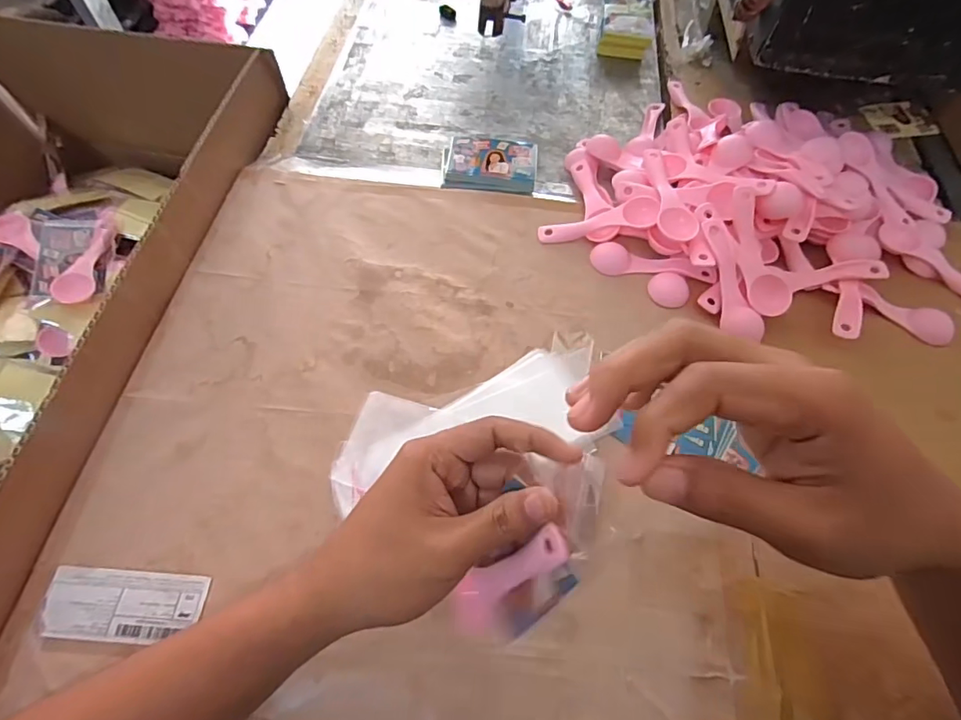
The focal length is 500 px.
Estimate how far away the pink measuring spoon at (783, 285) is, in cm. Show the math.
Opposite edges: (745, 284), (889, 276)
Real size across the view ≈ 12.4 cm
Size in pixels = √((889 - 745)² + (284 - 276)²) = 144 px
Depth = focal length × real size / size in pixels = 500 × 12.4 / 144 = 43.1 cm
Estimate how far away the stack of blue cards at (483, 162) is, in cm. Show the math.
Opposite edges: (445, 160), (537, 169)
Real size across the view ≈ 9.7 cm
Size in pixels = √((537 - 445)² + (169 - 160)²) = 92 px
Depth = focal length × real size / size in pixels = 500 × 9.7 / 92 = 52.7 cm
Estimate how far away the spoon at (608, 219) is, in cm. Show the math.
Opposite edges: (540, 242), (660, 207)
Real size across the view ≈ 11.6 cm
Size in pixels = √((660 - 540)² + (242 - 207)²) = 125 px
Depth = focal length × real size / size in pixels = 500 × 11.6 / 125 = 46.4 cm
